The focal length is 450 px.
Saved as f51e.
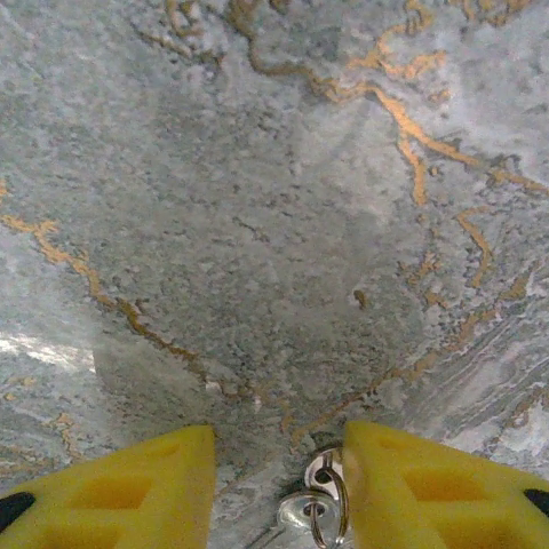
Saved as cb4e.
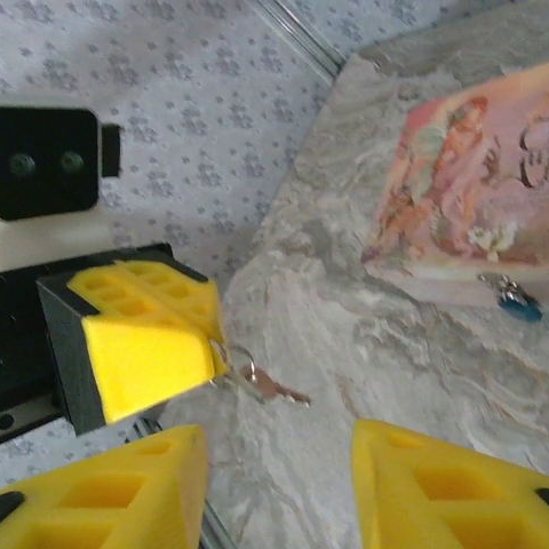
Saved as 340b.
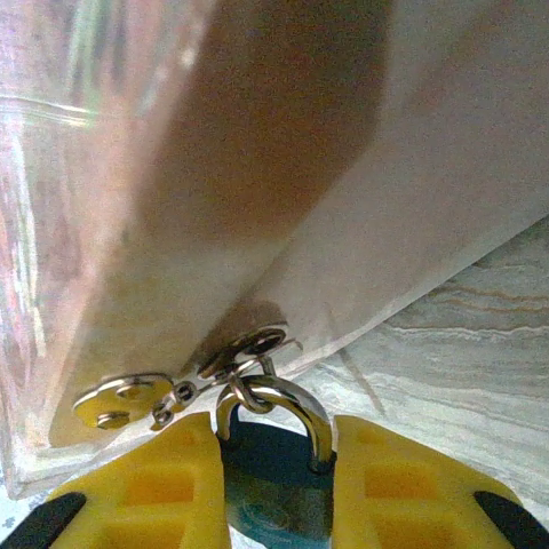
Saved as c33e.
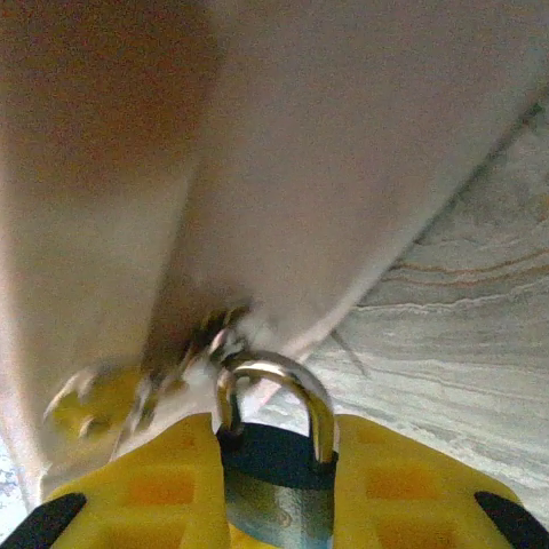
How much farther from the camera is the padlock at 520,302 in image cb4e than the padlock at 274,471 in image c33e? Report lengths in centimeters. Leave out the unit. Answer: 24.0
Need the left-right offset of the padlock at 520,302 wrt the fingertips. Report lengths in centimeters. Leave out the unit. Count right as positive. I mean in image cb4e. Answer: 18.0
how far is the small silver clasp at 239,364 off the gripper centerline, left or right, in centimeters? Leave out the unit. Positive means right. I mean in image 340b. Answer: -0.8
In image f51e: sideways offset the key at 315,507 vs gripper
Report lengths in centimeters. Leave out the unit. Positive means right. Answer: 0.8
